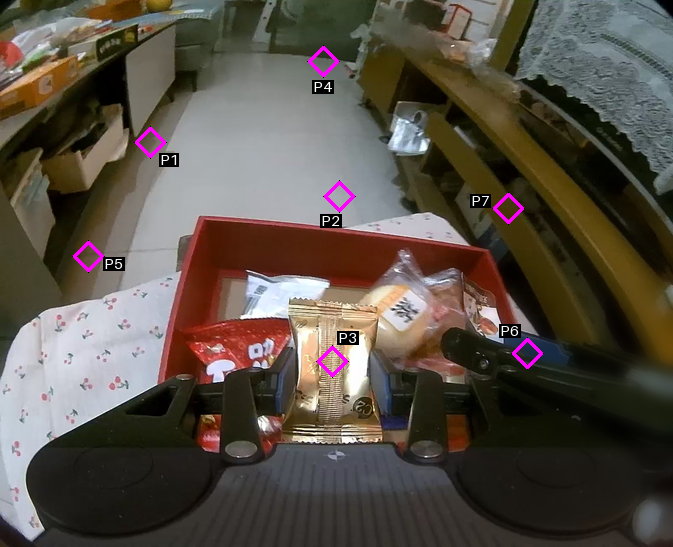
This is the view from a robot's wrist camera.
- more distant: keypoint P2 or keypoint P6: Keypoint P2.
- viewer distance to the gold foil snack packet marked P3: 15 cm.
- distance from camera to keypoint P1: 88 cm.
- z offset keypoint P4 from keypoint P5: 129 cm.
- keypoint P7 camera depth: 46 cm.
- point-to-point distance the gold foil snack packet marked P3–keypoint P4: 238 cm.
